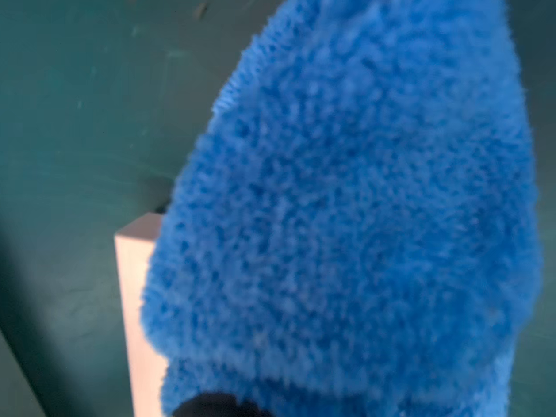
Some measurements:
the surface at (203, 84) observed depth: 12 cm
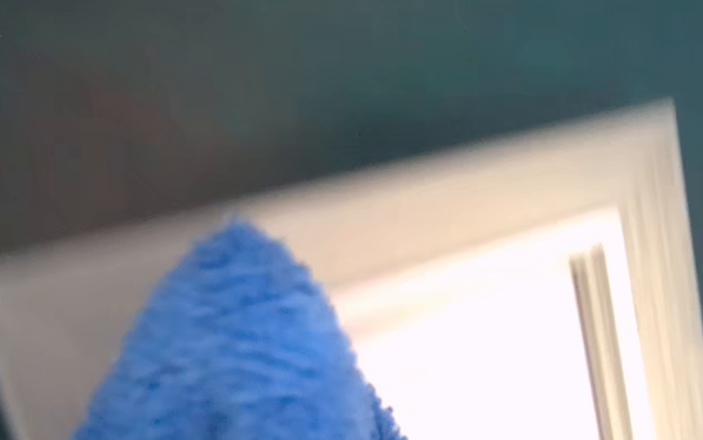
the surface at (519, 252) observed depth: 13 cm
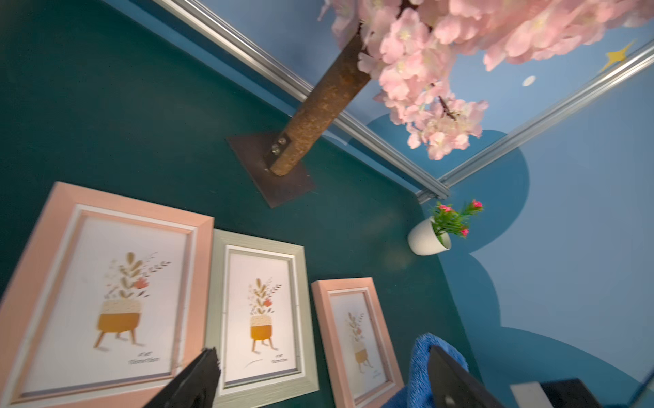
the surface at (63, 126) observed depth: 24 cm
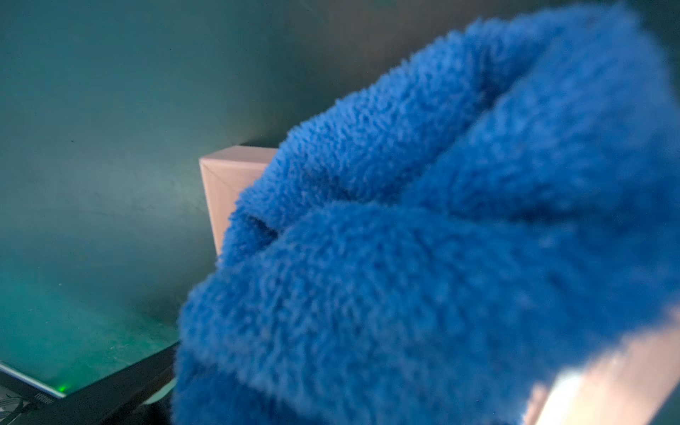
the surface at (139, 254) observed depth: 14 cm
